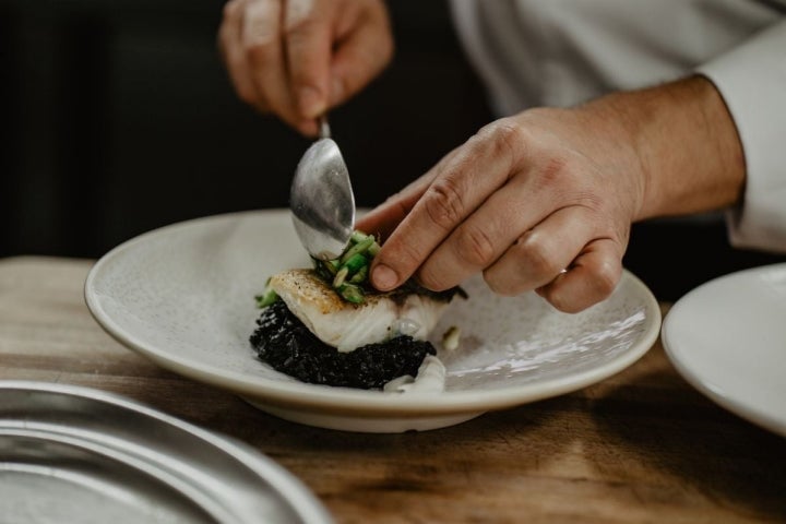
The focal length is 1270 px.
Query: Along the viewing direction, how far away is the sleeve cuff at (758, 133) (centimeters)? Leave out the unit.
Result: 66.0
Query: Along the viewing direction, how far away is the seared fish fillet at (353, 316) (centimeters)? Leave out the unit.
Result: 56.6
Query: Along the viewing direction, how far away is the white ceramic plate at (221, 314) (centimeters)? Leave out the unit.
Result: 61.9
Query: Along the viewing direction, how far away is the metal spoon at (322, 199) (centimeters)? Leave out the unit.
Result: 58.6
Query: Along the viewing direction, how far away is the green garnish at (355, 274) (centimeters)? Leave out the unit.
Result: 58.1
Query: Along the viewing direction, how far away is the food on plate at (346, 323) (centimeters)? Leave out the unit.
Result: 56.5
